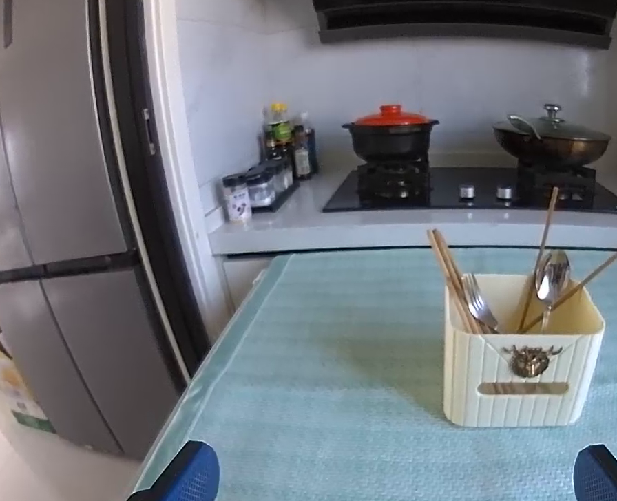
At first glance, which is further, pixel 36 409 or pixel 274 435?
pixel 36 409

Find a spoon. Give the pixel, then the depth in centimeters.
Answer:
(552, 276), 41.8 centimeters

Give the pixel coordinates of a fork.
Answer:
(477, 299)

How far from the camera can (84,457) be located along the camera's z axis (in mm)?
1424

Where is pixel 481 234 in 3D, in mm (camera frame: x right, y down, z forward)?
(340, -39, 797)

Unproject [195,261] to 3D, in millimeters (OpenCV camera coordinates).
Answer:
(-249, 17, 919)

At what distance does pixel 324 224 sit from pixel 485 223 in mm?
331

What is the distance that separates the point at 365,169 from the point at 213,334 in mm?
558

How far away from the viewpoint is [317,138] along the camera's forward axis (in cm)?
138.1

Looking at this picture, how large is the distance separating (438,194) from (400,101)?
437mm

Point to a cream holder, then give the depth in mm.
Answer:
(523, 352), 344 mm

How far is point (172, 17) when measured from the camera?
0.763 metres

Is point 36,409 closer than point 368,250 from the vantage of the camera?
No

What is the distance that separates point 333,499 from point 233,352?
0.993 ft

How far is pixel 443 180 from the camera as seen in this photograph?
1112mm

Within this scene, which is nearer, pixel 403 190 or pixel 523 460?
pixel 523 460

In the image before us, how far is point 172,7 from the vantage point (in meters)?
0.755

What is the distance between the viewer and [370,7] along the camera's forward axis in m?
1.072

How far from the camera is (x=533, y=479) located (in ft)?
1.027

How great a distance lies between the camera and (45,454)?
1.466m
